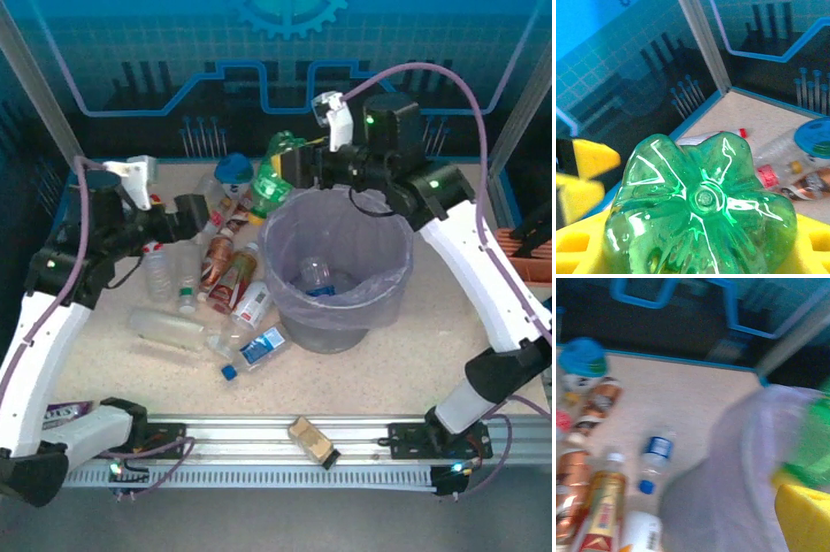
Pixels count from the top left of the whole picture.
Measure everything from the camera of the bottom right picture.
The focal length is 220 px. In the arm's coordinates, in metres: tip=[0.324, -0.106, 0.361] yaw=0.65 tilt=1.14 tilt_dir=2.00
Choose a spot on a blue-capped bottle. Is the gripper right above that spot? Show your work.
Blue-capped bottle: pixel (582, 357)
Going straight down, the gripper lands at: (570, 550)
Offset right in the image: about -0.065 m, ignoring height (the point only appears right of the landing spot because of the viewpoint)
Offset up in the image: about 0.322 m
Image right, in the arm's axes = (cos(yaw), sin(yaw)) = (cos(0.65), sin(0.65)) = (0.796, 0.605)
Image up, in the arm's axes = (-sin(yaw), cos(yaw)) = (-0.605, 0.796)
Move = offset right * image right + offset up * image up = -0.065 * (0.796, 0.605) + 0.322 * (-0.605, 0.796) = (-0.247, 0.217) m
New position = tip + move = (0.324, -0.106) + (-0.247, 0.217) = (0.077, 0.111) m
Length of the move = sqrt((-0.247)^2 + 0.217^2) = 0.329 m
Lined up (within 0.02 m)? 0.329 >= 0.02, so no
